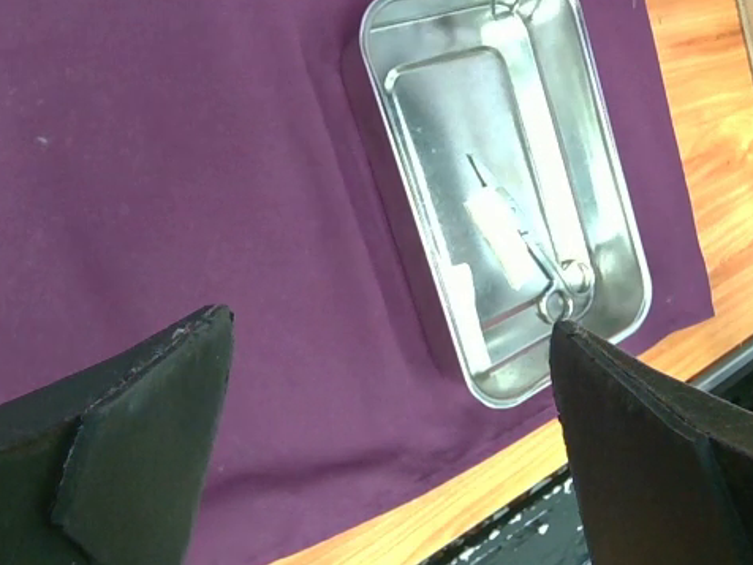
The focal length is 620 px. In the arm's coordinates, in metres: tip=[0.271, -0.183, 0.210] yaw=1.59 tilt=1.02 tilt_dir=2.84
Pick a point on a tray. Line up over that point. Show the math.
Tray: at (484, 84)
Spot straight below the gripper: (221, 300)
Gap right in the image ~ 0.164 m
Gap up in the image ~ 0.142 m
Image right, in the arm's axes = (cos(yaw), sin(yaw)) = (cos(1.59), sin(1.59)) = (-0.019, 1.000)
Image up, in the arm's axes = (-sin(yaw), cos(yaw)) = (-1.000, -0.019)
Move = gap right * image right + gap up * image up = 0.164 * (-0.019, 1.000) + 0.142 * (-1.000, -0.019) = (-0.145, 0.161) m
Target = tip + move = (0.271, -0.183) + (-0.145, 0.161) = (0.126, -0.022) m
Length of the move = sqrt((-0.145)**2 + 0.161**2) = 0.217 m
Lined up to begin with (within 0.02 m)? 0.217 >= 0.02, so no
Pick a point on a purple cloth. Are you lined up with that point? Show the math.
Purple cloth: at (119, 146)
Spot straight below the gripper: (221, 300)
Gap right in the image ~ -0.053 m
Gap up in the image ~ 0.074 m
Image right, in the arm's axes = (cos(yaw), sin(yaw)) = (cos(1.59), sin(1.59)) = (-0.019, 1.000)
Image up, in the arm's axes = (-sin(yaw), cos(yaw)) = (-1.000, -0.019)
Move = gap right * image right + gap up * image up = -0.053 * (-0.019, 1.000) + 0.074 * (-1.000, -0.019) = (-0.073, -0.054) m
Target = tip + move = (0.271, -0.183) + (-0.073, -0.054) = (0.198, -0.237) m
Length of the move = sqrt((-0.073)**2 + (-0.054)**2) = 0.091 m
Lined up (within 0.02 m)? 0.091 >= 0.02, so no
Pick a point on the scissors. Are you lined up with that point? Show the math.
Scissors: at (568, 277)
Spot straight below the gripper: (221, 300)
Gap right in the image ~ 0.240 m
Gap up in the image ~ 0.018 m
Image right, in the arm's axes = (cos(yaw), sin(yaw)) = (cos(1.59), sin(1.59)) = (-0.019, 1.000)
Image up, in the arm's axes = (-sin(yaw), cos(yaw)) = (-1.000, -0.019)
Move = gap right * image right + gap up * image up = 0.240 * (-0.019, 1.000) + 0.018 * (-1.000, -0.019) = (-0.023, 0.240) m
Target = tip + move = (0.271, -0.183) + (-0.023, 0.240) = (0.248, 0.057) m
Length of the move = sqrt((-0.023)**2 + 0.240**2) = 0.241 m
Lined up (within 0.02 m)? 0.241 >= 0.02, so no
